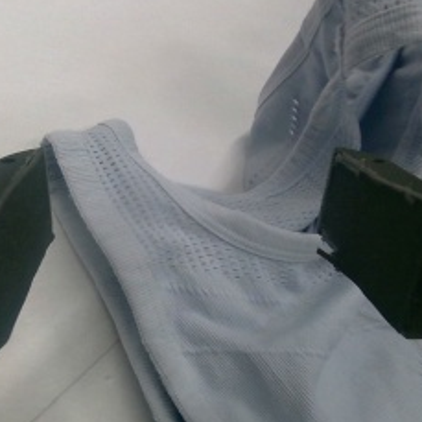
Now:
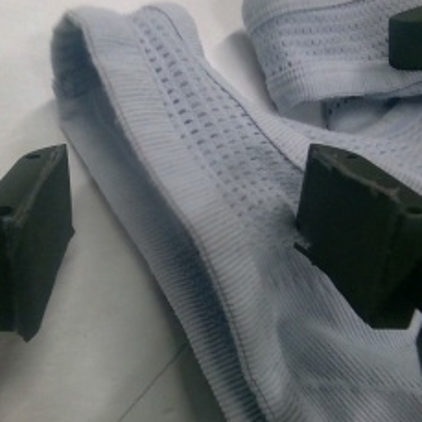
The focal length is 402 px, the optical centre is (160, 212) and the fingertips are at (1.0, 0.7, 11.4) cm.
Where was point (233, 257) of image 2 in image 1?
[136, 271]
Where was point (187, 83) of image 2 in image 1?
[118, 169]
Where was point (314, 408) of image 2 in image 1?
[190, 366]
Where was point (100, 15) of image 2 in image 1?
[63, 134]
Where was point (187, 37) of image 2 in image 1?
[124, 141]
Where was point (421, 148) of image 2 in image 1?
[287, 203]
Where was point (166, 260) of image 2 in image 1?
[104, 280]
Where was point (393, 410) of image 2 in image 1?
[238, 364]
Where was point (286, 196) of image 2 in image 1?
[184, 235]
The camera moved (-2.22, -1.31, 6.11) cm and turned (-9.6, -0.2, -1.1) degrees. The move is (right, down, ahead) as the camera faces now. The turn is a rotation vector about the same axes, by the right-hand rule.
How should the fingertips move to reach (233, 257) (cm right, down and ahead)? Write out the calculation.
Same point in image 1: (136, 271)
Lens distortion: small
Corrected for the turn = (136, 271) rotated by (9.6, 0.2, 1.1) degrees = (137, 203)
Parallax in x = 137 − 233 = -96 px
Pixels from centre = 137 − 160 = -23 px
Depth = (focal length × move right − pixels from centre × move ahead) / parallax = (402 × (-2.22) − (-23) × 6.11) / (-96) = (-892.44 − (-140.53)) / (-96) = -751.91 / (-96) = 7.8 cm
Right of the camera = (x − centre x) × depth / focal length = (233 − 160) × 7.8 / 402 = 1.4 cm
Down from the camera = (y − centre y) × depth / focal length = (257 − 212) × 7.8 / 402 = 0.9 cm
Offset = (right, down, depth) − fingertips = (1.4, 0.9, 7.8) − (1.0, 0.7, 11.4) = (0.4, 0.2, -3.6) cm
Between the fingers? maybe
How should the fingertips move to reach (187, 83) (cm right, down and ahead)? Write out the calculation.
Same point in image 1: (118, 169)
Lens distortion: small
Corrected for the turn = (118, 169) rotated by (9.6, 0.2, 1.1) degrees = (120, 98)
Parallax in x = 120 − 187 = -67 px
Pixels from centre = 120 − 160 = -40 px
Depth = (focal length × move right − pixels from centre × move ahead) / parallax = (402 × (-2.22) − (-40) × 6.11) / (-67) = (-892.44 − (-244.4)) / (-67) = -648.04 / (-67) = 9.7 cm
Right of the camera = (x − centre x) × depth / focal length = (187 − 160) × 9.7 / 402 = 0.7 cm
Down from the camera = (y − centre y) × depth / focal length = (83 − 212) × 9.7 / 402 = -3.1 cm
Offset = (right, down, depth) − fingertips = (0.7, -3.1, 9.7) − (1.0, 0.7, 11.4) = (-0.3, -3.8, -1.7) cm
Between the fingers? no
